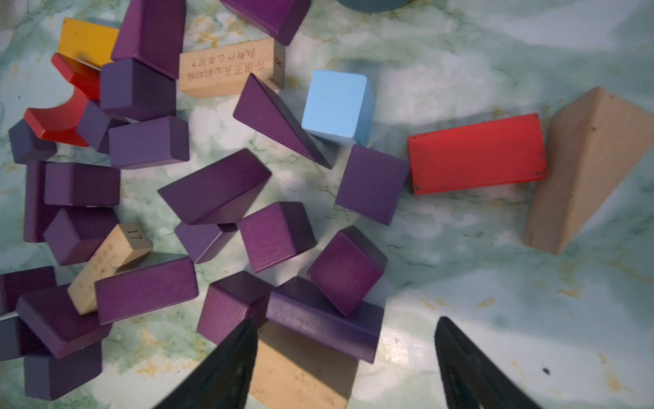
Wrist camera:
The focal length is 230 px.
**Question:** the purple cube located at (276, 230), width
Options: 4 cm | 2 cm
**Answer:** 4 cm

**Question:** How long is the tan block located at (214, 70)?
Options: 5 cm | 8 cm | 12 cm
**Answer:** 8 cm

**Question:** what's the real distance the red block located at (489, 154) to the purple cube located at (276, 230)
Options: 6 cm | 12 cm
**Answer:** 12 cm

